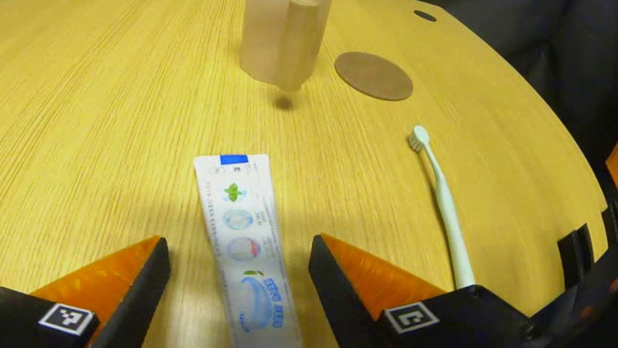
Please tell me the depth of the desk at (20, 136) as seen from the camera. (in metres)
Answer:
It's 0.152 m away.
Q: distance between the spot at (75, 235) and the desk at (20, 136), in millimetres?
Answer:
roughly 113 mm
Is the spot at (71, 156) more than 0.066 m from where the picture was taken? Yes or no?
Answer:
yes
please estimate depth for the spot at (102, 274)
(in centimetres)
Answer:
The camera is 9.5 cm from the spot at (102, 274).
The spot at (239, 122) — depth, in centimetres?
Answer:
22.1 cm from the camera.
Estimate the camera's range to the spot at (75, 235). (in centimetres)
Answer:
Its depth is about 13.4 cm.
